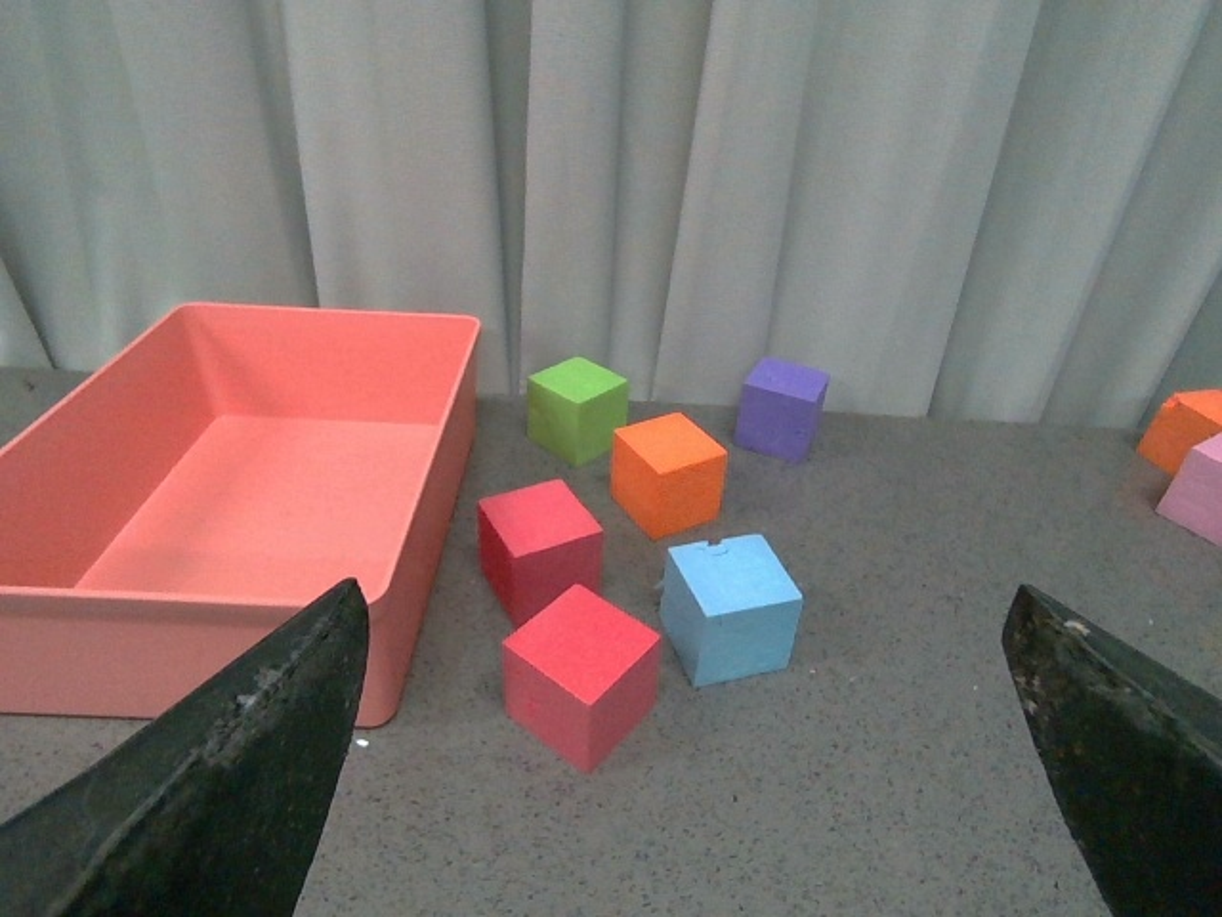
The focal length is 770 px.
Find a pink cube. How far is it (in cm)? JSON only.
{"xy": [583, 660], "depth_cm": 38.1}
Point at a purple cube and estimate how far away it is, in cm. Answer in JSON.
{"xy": [783, 392], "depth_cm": 62.5}
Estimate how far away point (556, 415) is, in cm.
62.2
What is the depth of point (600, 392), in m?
0.614
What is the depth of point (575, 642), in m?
0.390
